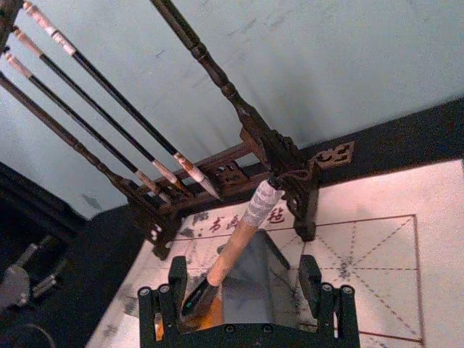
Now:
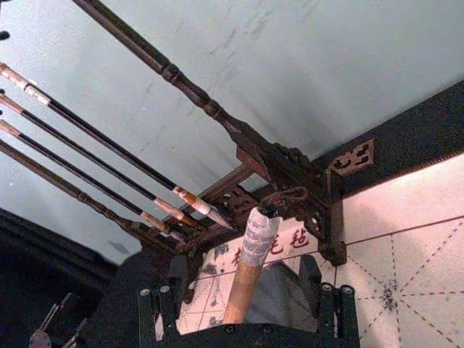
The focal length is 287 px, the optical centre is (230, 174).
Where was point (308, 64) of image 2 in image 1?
[313, 65]
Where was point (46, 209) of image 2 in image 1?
[21, 152]
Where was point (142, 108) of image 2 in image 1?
[148, 71]
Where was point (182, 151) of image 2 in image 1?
[178, 119]
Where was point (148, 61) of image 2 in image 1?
[182, 37]
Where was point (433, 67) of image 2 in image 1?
[415, 90]
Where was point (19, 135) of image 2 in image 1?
[31, 77]
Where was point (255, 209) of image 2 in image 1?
[265, 181]
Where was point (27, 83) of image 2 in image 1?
[56, 30]
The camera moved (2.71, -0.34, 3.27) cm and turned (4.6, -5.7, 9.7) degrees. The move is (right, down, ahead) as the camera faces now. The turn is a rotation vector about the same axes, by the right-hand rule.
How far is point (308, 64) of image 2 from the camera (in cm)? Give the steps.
Same point in image 1: (313, 65)
Lens distortion: small
Corrected for the turn = (313, 65) rotated by (-4.6, 5.7, -9.7) degrees = (324, 73)
Shift in x = 324 − 308 = 16 px
Pixels from centre = 324 − 230 = 94 px
Depth = (focal length × move right − pixels from centre × move ahead) ÷ shift = (287 × 2.71 − 94 × 3.27) ÷ 16 = (777.77 − 307.38) ÷ 16 = 470.39 ÷ 16 = 29.4 cm
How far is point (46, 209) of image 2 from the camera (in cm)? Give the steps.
Same point in image 1: (21, 152)
Lens distortion: small
Corrected for the turn = (21, 152) rotated by (-4.6, 5.7, -9.7) degrees = (63, 207)
Shift in x = 63 − 46 = 17 px
Pixels from centre = 63 − 230 = -167 px
Depth = (focal length × move right − pixels from centre × move ahead) ÷ shift = (287 × 2.71 − (-167) × 3.27) ÷ 17 = (777.77 − (-546.09)) ÷ 17 = 1323.86 ÷ 17 = 77.9 cm
